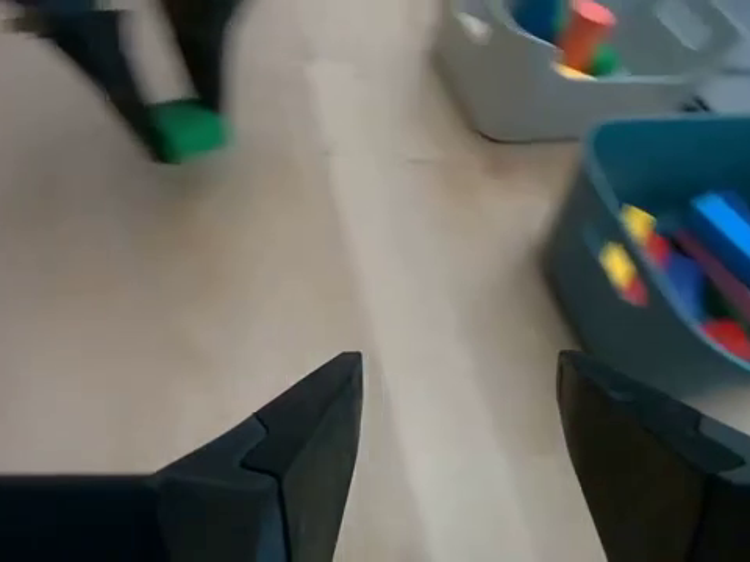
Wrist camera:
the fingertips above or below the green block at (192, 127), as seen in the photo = Below
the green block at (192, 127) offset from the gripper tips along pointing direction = 0.166 metres
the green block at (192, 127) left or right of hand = Left
